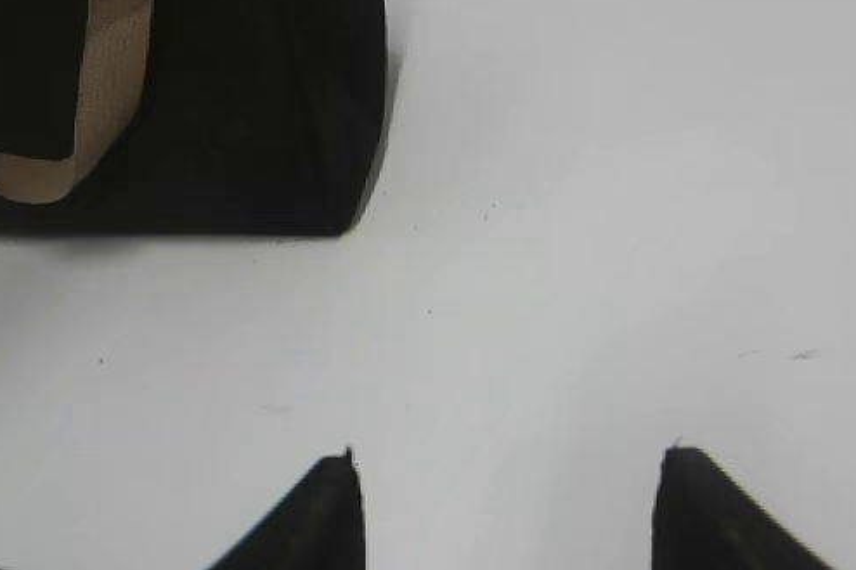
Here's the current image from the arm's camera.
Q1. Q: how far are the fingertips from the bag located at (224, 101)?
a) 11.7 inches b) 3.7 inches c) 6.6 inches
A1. a

